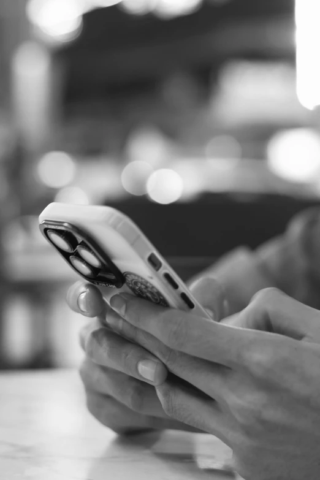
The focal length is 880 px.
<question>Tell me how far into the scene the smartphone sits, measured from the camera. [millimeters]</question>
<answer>515 mm.</answer>
